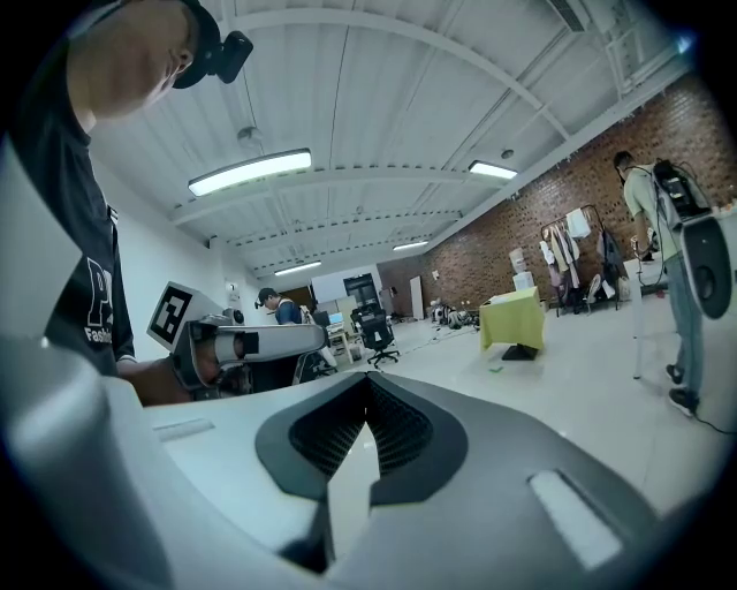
Tell me the distance from the viewpoint to the spot at (427,365).
=> 2.46 m
Between the spot at (341,220) and the spot at (447,317), how far is it?
=> 3.70 m
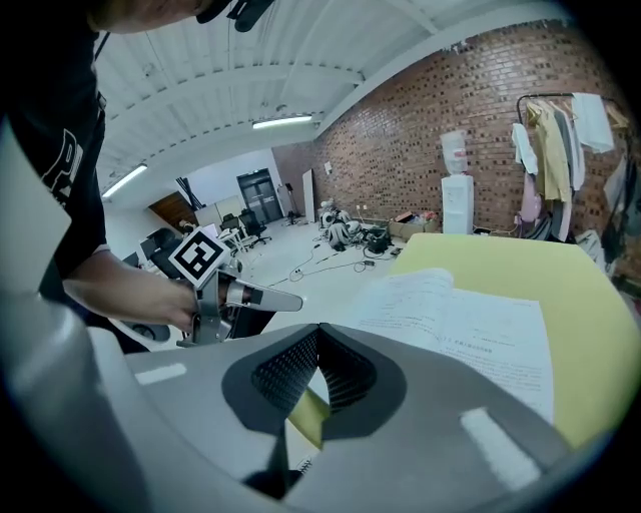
Tell me the distance from the viewpoint to the spot at (386,168).
=> 2.30 m
Between the spot at (394,136) and the spot at (386,320), how far is it?
=> 2.74 m
